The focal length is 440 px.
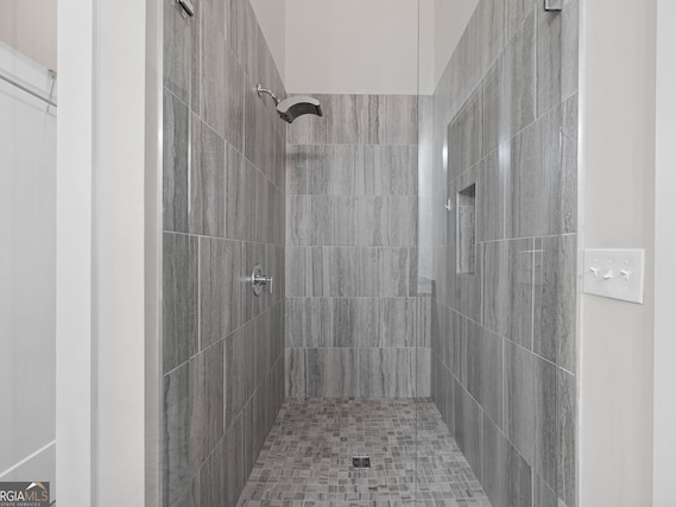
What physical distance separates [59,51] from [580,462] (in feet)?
4.59

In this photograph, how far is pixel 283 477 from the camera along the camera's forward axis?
1.65 m

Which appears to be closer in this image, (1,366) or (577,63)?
(1,366)

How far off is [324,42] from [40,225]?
5.46ft

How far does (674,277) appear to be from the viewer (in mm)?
710

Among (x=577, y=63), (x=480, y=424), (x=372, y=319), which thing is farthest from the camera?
(x=372, y=319)

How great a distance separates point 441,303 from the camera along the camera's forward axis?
147 centimetres

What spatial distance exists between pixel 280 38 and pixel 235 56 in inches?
27.0

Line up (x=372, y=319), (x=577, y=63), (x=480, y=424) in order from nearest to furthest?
(x=577, y=63), (x=480, y=424), (x=372, y=319)

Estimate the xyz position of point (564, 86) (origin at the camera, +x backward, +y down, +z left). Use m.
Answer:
(-1.05, -0.41, -0.55)

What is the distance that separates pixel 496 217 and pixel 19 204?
1146mm

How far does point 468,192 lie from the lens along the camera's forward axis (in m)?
1.35

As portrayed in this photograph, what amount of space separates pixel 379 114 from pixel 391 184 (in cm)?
35

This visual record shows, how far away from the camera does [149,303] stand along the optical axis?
40.1 inches

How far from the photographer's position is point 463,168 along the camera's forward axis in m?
1.36

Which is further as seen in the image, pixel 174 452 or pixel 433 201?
pixel 433 201

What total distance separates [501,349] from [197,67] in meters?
1.16

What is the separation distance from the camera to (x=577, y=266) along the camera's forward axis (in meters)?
0.99

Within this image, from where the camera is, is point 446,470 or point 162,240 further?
point 446,470

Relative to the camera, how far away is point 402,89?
200 cm

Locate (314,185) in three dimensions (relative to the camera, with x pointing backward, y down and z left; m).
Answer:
(-2.02, -0.31, 0.11)

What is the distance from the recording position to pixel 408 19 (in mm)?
1875

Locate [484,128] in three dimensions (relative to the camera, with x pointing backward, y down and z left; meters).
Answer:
(-1.32, -0.38, -0.44)
